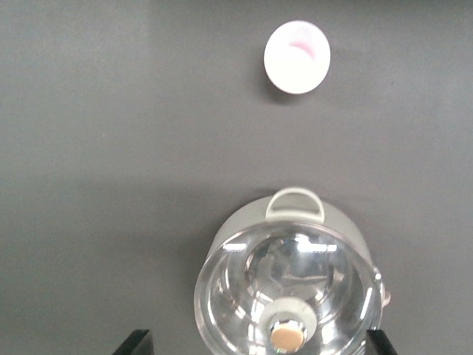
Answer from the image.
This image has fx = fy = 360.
For the pink cup, the width is 3.1 inches.
The pink cup at pixel (x=297, y=58) and the pale pot at pixel (x=244, y=217) sit about 8.8 inches from each other.
